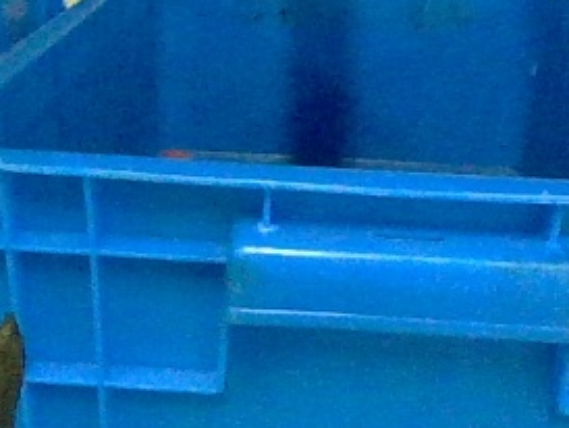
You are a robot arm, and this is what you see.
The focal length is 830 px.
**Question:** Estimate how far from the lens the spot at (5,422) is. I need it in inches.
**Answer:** 4.1 in from the camera.

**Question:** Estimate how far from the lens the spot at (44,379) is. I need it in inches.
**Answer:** 10.6 in from the camera.

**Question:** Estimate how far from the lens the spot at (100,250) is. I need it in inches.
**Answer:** 9.7 in from the camera.

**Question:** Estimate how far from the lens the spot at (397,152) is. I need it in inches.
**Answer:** 26.1 in from the camera.

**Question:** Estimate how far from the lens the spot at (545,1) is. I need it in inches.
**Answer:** 24.3 in from the camera.

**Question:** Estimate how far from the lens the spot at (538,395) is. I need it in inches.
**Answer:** 10.6 in from the camera.

